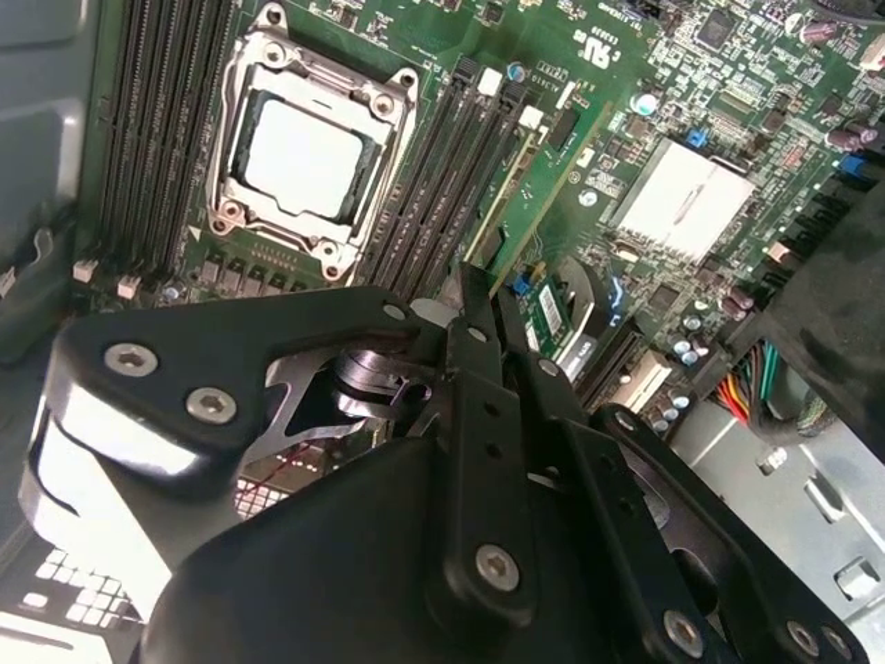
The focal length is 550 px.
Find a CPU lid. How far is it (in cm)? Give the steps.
Position in the image: (307, 155)
Opposite edges: (250, 141), (349, 185)
Size in pixels = sqrt((349 - 250)^2 + (185 - 141)^2) = 108 px
Actual size: about 4.4 cm
Distance = focal length * actual size / size in pixels = 550 * 4.4 / 108 = 22.4 cm
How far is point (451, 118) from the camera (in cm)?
22.8
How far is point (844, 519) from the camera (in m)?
0.206
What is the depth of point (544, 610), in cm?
7.0
